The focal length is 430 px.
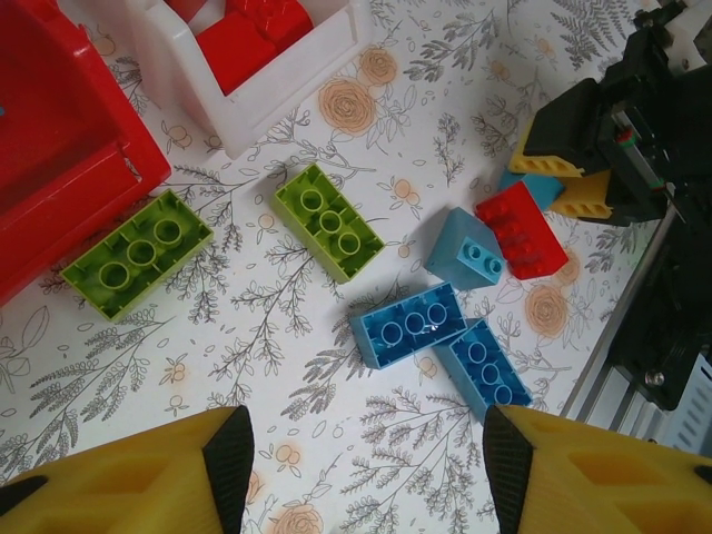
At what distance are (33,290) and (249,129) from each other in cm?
13.1

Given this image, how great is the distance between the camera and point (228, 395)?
9.12 inches

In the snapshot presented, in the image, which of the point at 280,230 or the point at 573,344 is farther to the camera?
the point at 573,344

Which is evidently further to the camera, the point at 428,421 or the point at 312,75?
the point at 428,421

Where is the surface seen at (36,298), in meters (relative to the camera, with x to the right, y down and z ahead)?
(-0.157, 0.015, 0.208)

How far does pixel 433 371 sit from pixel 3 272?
0.227 metres

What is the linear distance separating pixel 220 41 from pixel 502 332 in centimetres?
24.8

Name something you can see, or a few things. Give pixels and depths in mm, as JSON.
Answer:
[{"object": "red plastic bin", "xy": [56, 146], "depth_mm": 219}, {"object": "white plastic bin", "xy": [255, 100], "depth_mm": 221}, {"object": "red plastic brick", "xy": [523, 228], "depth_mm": 284}, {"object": "light blue sloped brick", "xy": [467, 250], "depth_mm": 250}]

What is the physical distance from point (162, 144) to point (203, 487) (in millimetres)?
218

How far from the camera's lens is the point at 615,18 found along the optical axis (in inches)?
15.72

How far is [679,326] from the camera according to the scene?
347 millimetres

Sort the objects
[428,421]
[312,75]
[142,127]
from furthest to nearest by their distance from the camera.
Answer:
[428,421] → [312,75] → [142,127]

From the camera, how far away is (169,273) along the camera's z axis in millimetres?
213

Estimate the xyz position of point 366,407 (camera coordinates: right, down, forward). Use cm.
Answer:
(0.4, 8.3, 25.8)

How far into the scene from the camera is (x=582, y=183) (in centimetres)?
29.5

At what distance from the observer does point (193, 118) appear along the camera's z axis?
24.6cm

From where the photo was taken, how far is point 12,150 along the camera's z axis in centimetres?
21.2

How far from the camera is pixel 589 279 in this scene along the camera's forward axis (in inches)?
13.24
